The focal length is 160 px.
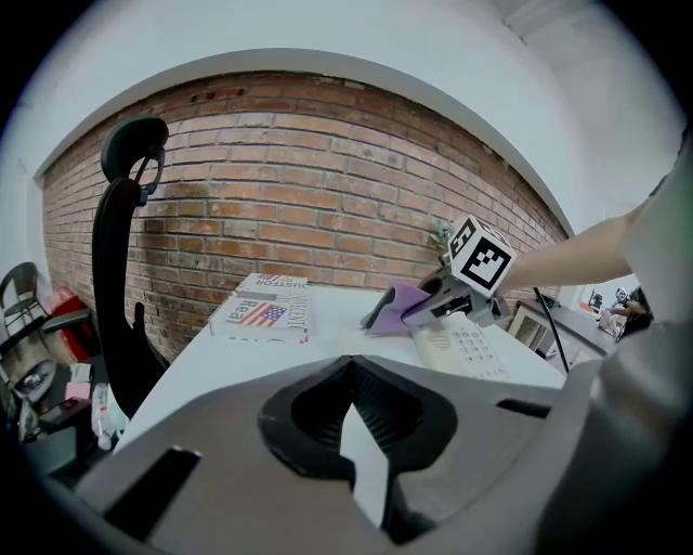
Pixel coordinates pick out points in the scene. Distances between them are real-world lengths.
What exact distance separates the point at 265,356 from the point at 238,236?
0.395m

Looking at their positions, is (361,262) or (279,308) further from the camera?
(361,262)

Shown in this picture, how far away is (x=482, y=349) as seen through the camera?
0.247 metres

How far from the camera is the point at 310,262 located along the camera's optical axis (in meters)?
0.515

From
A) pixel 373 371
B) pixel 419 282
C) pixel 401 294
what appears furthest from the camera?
pixel 419 282

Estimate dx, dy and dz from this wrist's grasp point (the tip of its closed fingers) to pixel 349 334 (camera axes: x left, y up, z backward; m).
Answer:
(0.006, -0.066, -0.214)

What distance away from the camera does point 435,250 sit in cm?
58.5

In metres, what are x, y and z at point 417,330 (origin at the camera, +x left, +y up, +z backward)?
(-0.134, -0.105, -0.295)

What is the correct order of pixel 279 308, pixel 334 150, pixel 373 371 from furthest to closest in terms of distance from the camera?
pixel 334 150, pixel 279 308, pixel 373 371

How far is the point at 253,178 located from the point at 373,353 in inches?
21.94

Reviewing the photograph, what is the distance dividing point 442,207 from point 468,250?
481mm

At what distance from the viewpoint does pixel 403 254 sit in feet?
1.851

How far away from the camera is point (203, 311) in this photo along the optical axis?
492 millimetres

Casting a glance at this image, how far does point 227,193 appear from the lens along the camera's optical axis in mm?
403

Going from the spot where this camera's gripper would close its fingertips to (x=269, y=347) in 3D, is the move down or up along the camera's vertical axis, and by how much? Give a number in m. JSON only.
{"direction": "down", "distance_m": 0.066}

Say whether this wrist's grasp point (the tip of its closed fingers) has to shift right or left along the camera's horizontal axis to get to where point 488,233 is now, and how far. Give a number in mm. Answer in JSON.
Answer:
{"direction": "right", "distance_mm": 158}

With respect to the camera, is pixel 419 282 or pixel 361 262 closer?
pixel 361 262

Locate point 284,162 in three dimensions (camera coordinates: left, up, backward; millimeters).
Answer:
(189, 338, -410)

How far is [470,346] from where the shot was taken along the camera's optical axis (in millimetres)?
253

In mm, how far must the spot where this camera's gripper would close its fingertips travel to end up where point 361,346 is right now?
199

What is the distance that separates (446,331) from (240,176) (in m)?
0.668

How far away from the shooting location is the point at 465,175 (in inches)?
20.15

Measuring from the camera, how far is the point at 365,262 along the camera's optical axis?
548 millimetres

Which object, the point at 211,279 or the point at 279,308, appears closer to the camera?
the point at 279,308

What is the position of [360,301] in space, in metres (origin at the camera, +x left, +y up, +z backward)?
(-0.035, -0.077, -0.482)

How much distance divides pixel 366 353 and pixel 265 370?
0.546ft

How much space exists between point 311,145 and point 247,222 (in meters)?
0.303
